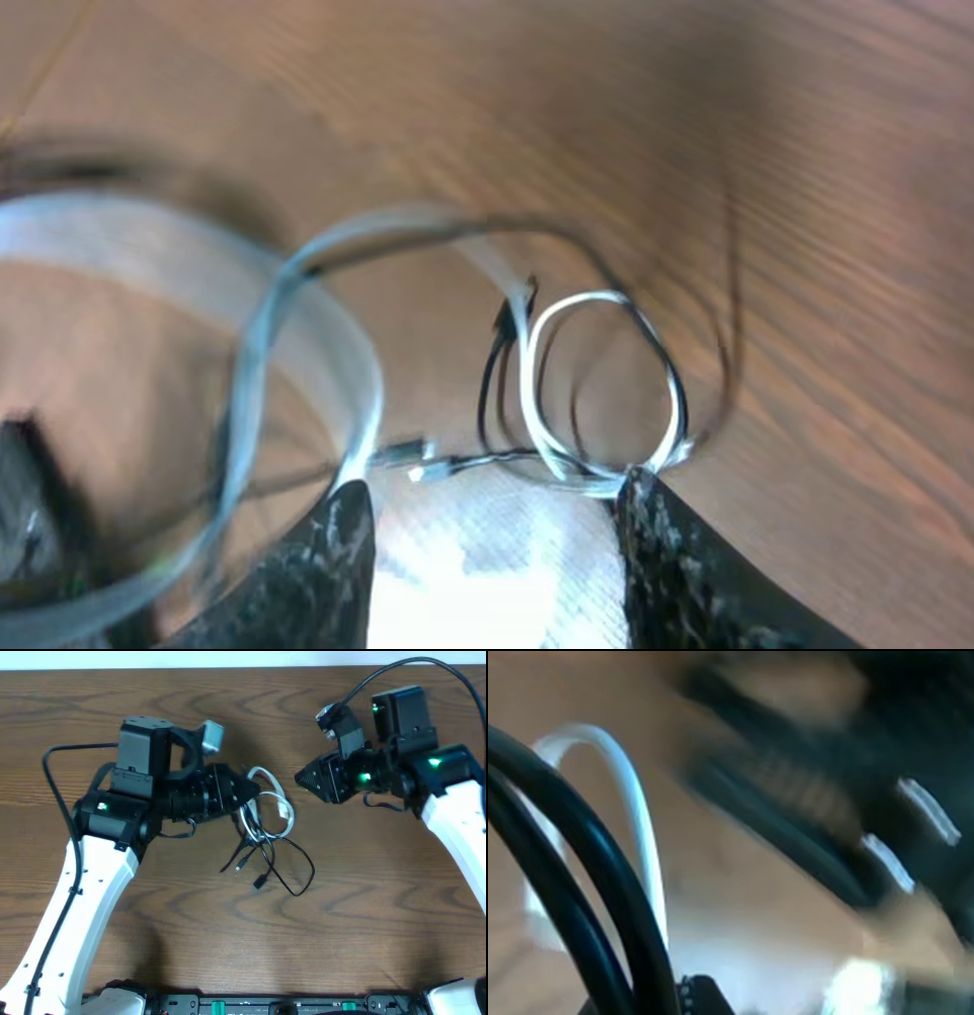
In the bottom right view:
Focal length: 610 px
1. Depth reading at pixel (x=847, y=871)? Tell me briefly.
Looking through the camera, pixel (x=847, y=871) is about 174 mm away.
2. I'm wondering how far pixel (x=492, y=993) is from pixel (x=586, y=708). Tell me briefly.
The real-world distance between pixel (x=586, y=708) and pixel (x=492, y=993) is approximately 216 mm.
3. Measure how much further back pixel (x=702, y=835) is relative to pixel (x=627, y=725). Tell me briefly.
The depth of pixel (x=702, y=835) exceeds that of pixel (x=627, y=725) by 103 mm.
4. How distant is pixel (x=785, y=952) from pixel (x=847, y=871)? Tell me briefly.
A string stretched from pixel (x=847, y=871) to pixel (x=785, y=952) would measure 611 mm.
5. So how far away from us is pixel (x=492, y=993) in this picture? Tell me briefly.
Seen from the camera, pixel (x=492, y=993) lies at a depth of 389 mm.
